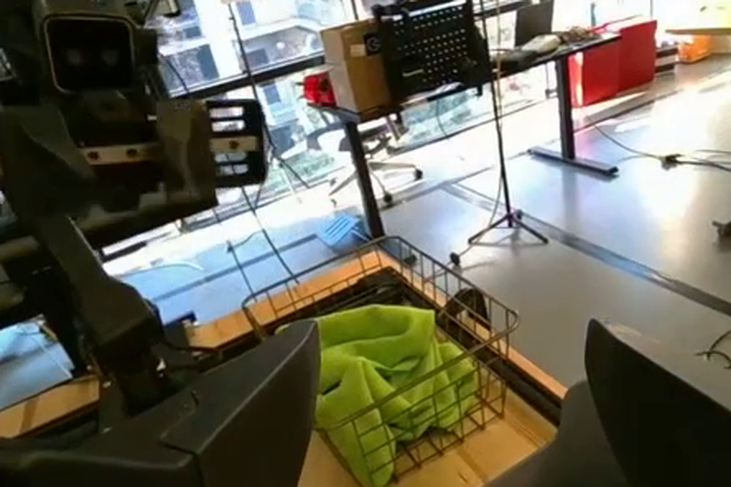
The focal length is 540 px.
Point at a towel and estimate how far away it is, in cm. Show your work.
Position in the image: (384, 349)
Endpoints: (333, 314), (422, 432)
Size in the image = √((422 - 333)² + (432 - 314)²) = 148 px
True size ≈ 15.5 cm
Distance = focal length × true size / size in the image = 540 × 15.5 / 148 = 56.6 cm
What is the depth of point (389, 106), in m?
2.43
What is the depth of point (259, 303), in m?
0.87
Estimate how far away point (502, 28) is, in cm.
305.1
